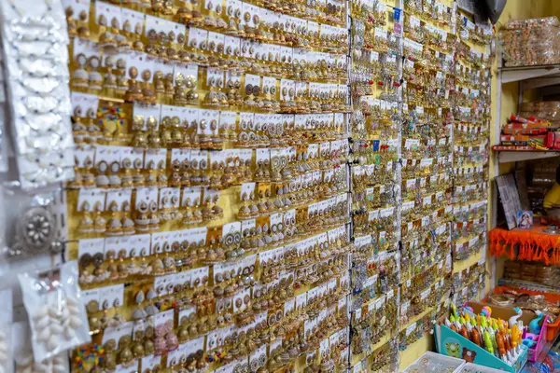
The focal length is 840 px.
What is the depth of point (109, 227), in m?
1.336
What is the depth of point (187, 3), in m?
1.464
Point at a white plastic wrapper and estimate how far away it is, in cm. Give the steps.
Location: (55, 310)
Edge pixels: (51, 272), (58, 353)
Size in the image = √((58 - 51)² + (353 - 272)²) = 81 px
Real size ≈ 12.0 cm
Distance from the camera = focal length × real size / size in the image = 840 × 12.0 / 81 = 124.4 cm
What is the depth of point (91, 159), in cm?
131.0
